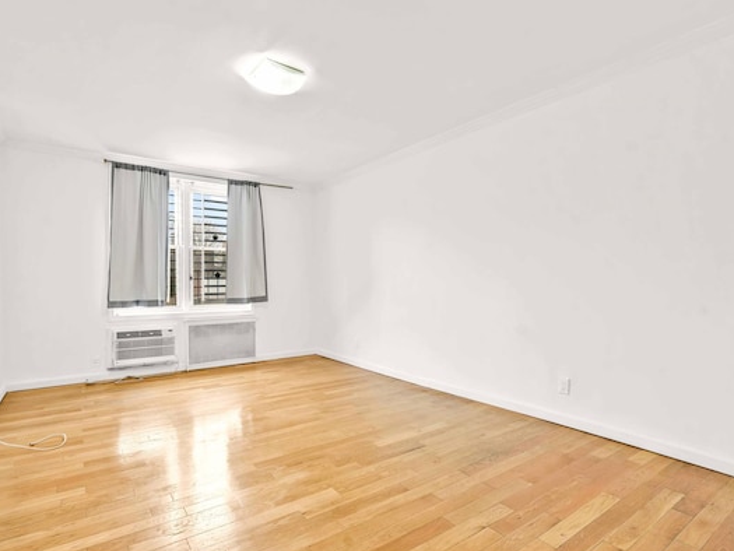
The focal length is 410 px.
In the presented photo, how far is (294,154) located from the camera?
15.2ft

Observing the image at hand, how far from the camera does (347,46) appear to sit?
2.53 metres

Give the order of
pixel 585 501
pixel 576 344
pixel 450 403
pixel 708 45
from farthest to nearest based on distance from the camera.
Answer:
pixel 450 403, pixel 576 344, pixel 708 45, pixel 585 501

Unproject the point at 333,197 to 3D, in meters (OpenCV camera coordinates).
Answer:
(-0.48, -1.09, 5.76)

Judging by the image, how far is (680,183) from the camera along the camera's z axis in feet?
8.35

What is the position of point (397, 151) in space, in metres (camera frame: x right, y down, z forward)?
(0.33, -1.36, 4.52)

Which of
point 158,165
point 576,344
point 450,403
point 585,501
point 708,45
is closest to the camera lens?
point 585,501

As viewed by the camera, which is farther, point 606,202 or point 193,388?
point 193,388

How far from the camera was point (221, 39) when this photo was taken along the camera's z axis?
2.44 metres

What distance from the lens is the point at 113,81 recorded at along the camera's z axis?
290 centimetres

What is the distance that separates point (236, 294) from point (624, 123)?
14.7ft

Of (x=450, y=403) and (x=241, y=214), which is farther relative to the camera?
(x=241, y=214)

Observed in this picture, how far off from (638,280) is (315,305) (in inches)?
168

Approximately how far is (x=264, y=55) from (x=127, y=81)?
1103 mm

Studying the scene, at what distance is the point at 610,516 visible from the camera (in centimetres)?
193

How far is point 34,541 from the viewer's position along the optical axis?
167cm

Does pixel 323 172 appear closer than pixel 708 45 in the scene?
No

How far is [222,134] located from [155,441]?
2.79 m

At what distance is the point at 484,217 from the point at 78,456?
3521 mm

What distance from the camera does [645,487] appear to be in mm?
2209

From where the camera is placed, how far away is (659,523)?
1880mm

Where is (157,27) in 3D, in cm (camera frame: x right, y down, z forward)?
(-119, -141, 231)

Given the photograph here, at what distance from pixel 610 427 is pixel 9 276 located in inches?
217
